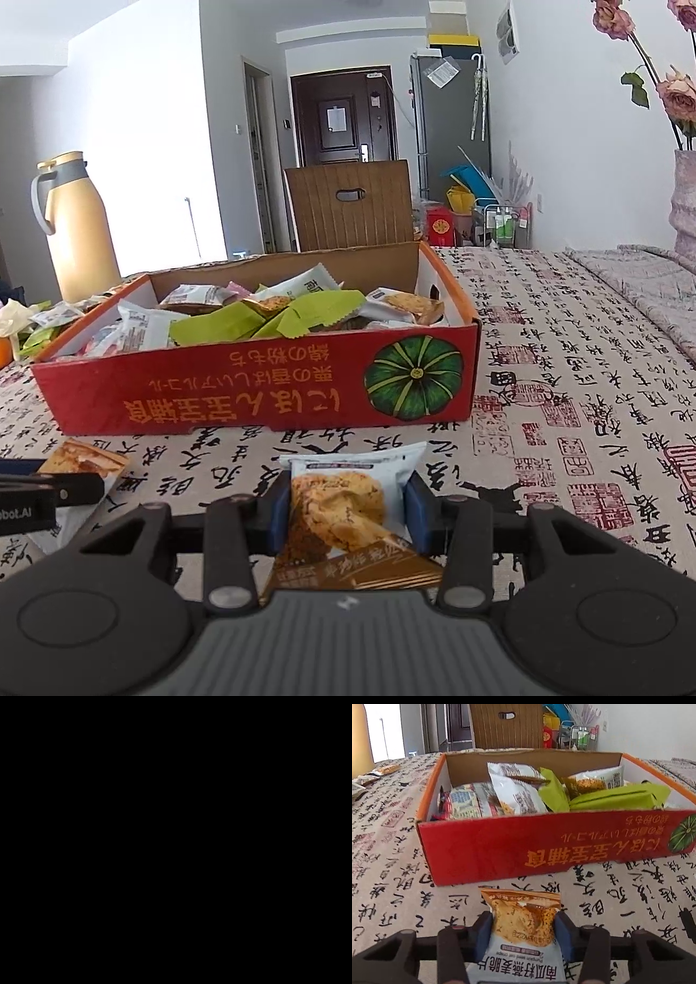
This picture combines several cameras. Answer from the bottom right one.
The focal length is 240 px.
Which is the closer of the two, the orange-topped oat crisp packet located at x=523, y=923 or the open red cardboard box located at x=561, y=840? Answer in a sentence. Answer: Of the two, the orange-topped oat crisp packet located at x=523, y=923 and the open red cardboard box located at x=561, y=840, the one nearest the camera is the orange-topped oat crisp packet.
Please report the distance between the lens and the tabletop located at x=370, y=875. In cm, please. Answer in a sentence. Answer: The distance between the lens and the tabletop located at x=370, y=875 is 21.5 cm.
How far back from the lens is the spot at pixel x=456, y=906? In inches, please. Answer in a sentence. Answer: The spot at pixel x=456, y=906 appears at a camera distance of 7.5 in.
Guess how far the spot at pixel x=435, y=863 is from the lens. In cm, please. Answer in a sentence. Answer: The distance from the camera to the spot at pixel x=435, y=863 is 19.0 cm.
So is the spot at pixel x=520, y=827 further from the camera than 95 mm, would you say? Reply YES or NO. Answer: YES
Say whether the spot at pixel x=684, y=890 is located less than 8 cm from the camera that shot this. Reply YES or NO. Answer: NO
